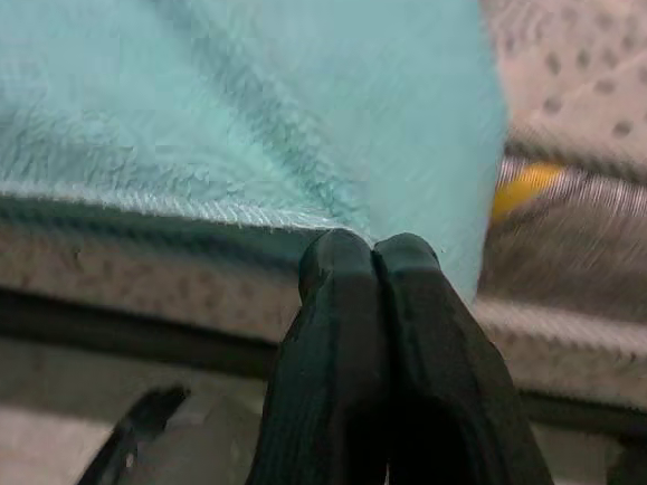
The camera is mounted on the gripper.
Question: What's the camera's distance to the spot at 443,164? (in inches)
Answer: Estimated at 5.8in.

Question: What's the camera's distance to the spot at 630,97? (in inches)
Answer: Estimated at 6.6in.

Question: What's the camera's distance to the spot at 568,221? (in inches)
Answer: Estimated at 6.1in.

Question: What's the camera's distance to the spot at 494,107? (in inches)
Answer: Estimated at 6.4in.

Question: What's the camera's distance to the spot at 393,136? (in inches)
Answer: Estimated at 5.5in.

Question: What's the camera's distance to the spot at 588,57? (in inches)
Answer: Estimated at 6.8in.

